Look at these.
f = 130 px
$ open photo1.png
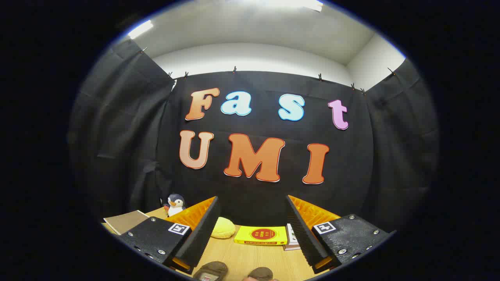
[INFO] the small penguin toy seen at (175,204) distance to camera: 55 centimeters
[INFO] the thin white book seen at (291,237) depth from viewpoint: 46 centimeters
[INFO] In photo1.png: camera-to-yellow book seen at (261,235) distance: 50 centimeters
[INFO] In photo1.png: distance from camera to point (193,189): 83 centimeters
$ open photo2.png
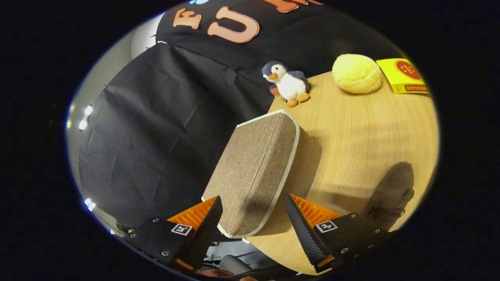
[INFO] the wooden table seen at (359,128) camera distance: 24 centimeters
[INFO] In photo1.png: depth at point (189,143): 91 centimeters
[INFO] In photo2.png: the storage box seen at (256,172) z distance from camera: 20 centimeters
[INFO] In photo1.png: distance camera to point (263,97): 93 centimeters
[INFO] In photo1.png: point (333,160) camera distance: 77 centimeters
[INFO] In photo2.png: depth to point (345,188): 21 centimeters
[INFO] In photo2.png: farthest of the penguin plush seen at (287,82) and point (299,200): the penguin plush seen at (287,82)
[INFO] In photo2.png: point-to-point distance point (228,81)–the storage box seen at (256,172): 88 centimeters
